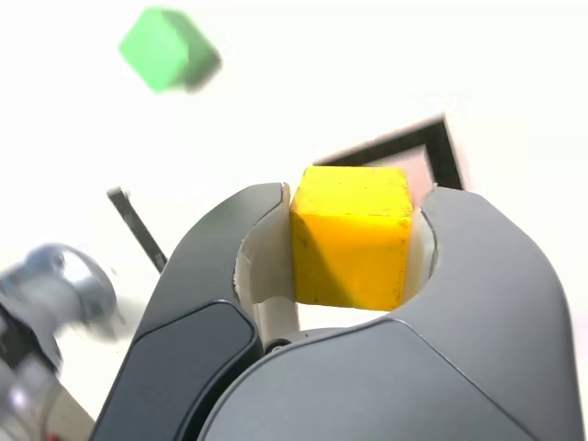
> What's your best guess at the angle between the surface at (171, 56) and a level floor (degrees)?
2°
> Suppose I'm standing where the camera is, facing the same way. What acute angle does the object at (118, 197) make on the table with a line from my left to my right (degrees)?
64°
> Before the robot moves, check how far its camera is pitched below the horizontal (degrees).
59°
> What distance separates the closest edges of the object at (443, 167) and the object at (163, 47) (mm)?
98 mm
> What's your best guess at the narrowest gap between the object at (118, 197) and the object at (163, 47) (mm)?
124 mm
